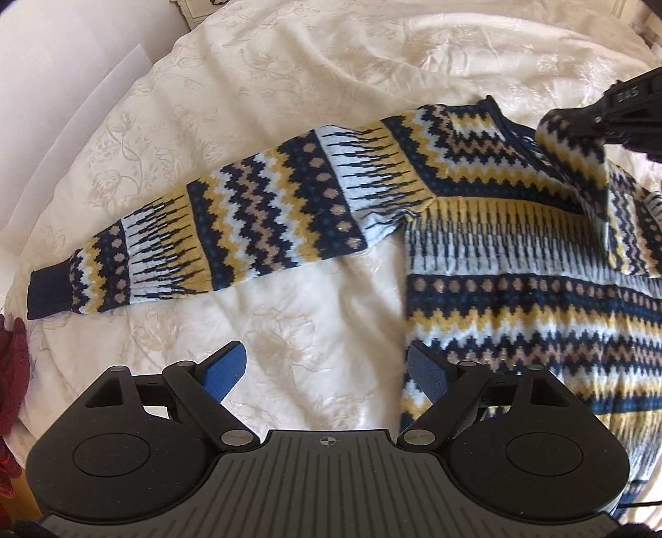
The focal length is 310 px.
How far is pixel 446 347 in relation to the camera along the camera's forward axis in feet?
0.775

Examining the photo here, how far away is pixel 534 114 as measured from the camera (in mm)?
321

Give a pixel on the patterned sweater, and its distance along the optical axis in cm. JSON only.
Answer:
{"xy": [516, 289], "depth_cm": 24.8}

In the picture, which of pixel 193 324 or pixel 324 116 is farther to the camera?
pixel 324 116

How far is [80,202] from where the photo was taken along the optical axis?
0.286m

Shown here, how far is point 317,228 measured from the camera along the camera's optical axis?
27.1 cm

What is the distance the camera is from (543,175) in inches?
11.06

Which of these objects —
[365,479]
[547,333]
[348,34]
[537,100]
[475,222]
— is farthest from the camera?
[348,34]

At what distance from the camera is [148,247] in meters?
0.276

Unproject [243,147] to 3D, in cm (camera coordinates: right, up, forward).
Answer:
(-9.1, 14.0, 30.7)

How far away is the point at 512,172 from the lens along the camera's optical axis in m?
0.286

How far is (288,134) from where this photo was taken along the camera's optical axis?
0.318 meters

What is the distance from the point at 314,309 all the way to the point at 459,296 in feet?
0.417

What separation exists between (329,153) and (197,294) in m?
0.184

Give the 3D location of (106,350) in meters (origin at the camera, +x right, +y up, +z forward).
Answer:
(-0.210, -0.071, 0.233)

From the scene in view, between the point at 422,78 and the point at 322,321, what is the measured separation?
333mm

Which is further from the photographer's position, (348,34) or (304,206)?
(348,34)

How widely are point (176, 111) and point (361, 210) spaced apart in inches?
11.28

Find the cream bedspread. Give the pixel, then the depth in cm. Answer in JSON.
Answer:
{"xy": [289, 83], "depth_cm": 36.5}
